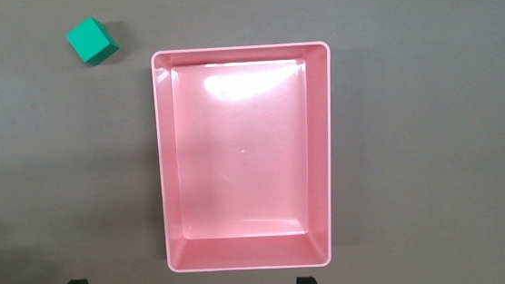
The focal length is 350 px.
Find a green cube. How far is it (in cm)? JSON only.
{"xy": [94, 44], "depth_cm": 52.3}
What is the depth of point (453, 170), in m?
0.58
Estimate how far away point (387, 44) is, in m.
0.56
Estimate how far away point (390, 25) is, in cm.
55.1
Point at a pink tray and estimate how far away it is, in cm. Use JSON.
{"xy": [243, 112], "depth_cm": 58.1}
